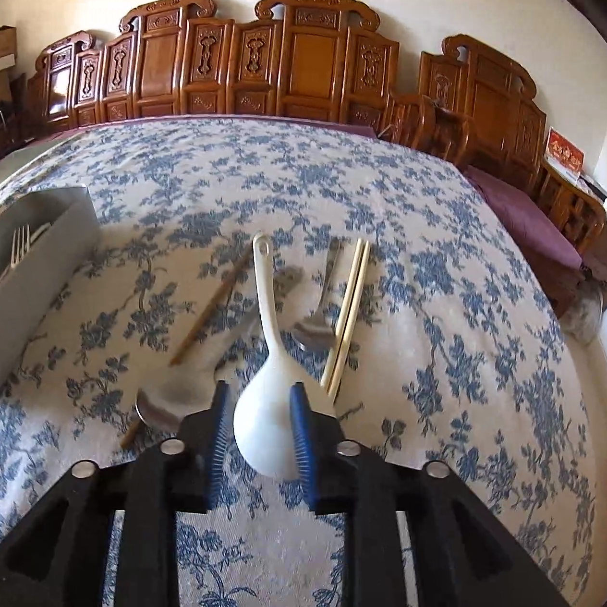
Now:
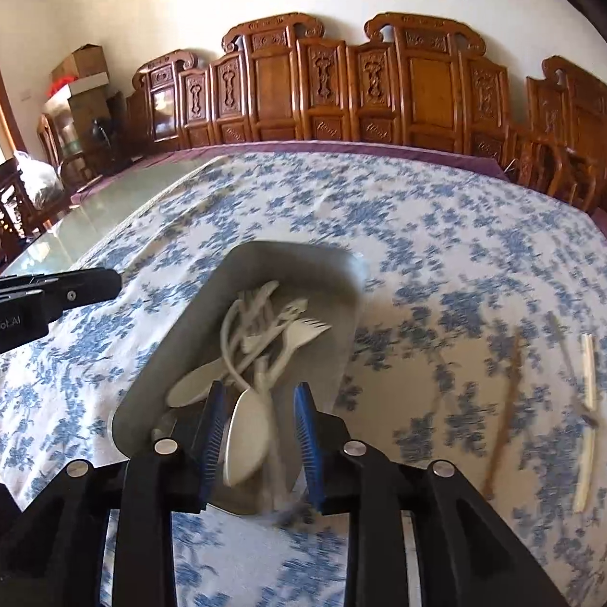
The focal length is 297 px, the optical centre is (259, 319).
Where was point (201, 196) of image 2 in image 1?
[45, 168]
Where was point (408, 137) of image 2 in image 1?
[281, 108]
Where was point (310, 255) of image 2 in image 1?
[63, 196]
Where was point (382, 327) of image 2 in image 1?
[111, 246]
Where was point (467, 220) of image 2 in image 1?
[265, 159]
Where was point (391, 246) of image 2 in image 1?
[162, 185]
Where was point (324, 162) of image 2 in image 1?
[160, 128]
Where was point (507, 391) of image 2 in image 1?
[217, 291]
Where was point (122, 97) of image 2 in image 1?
[25, 78]
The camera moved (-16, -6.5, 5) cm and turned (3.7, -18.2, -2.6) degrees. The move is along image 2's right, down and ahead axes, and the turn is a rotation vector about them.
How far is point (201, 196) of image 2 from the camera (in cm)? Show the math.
Same point in image 1: (45, 168)
Lens distortion: too large to triangulate
Depth ≈ 52.6 cm
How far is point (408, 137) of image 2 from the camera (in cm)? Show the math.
Same point in image 1: (281, 108)
Lens distortion: too large to triangulate
Depth ≈ 93.9 cm
